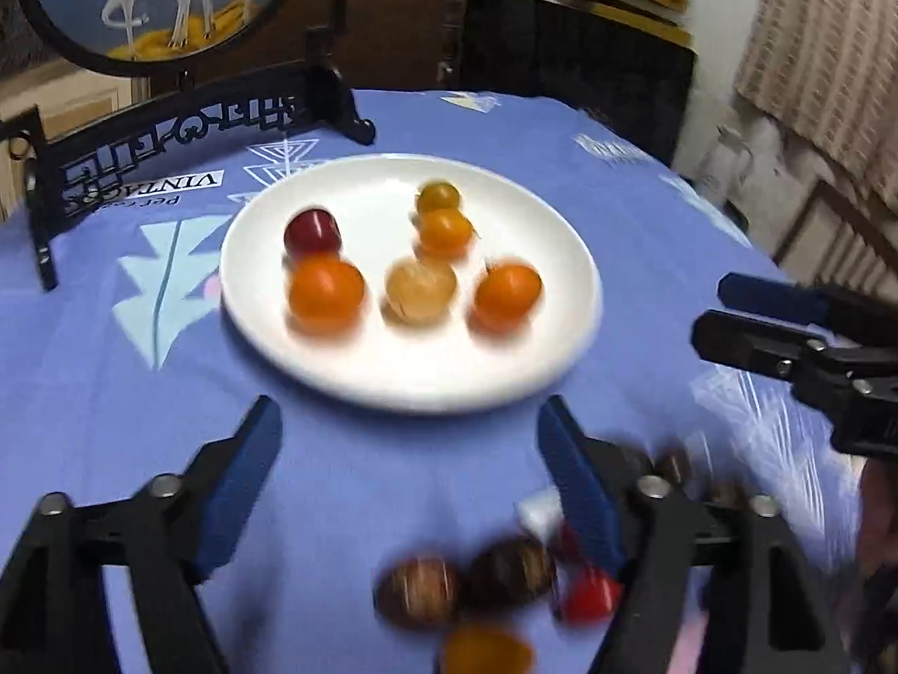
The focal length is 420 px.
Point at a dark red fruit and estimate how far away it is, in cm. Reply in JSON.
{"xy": [312, 232], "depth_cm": 26.9}
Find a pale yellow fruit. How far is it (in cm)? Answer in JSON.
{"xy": [419, 288], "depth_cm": 24.3}
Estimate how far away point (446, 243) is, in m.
0.297
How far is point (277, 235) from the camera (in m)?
0.298
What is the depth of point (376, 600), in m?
0.143
